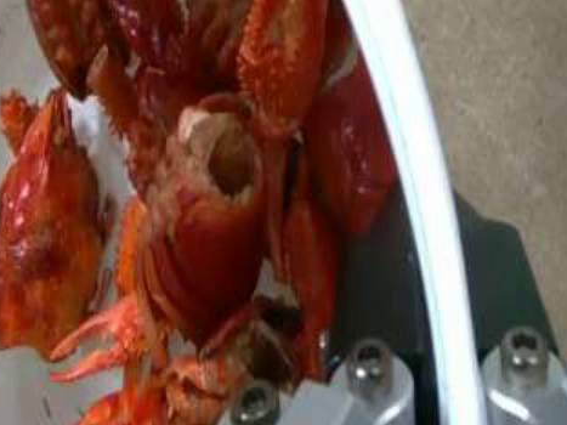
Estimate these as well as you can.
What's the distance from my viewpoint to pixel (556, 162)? 65.6 centimeters
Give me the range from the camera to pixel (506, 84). 68.6 centimeters
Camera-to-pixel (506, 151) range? 69.3 centimeters
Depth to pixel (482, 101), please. 70.7 centimeters
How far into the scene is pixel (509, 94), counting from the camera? 68.4 centimeters
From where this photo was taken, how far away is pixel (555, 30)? 64.3 centimeters
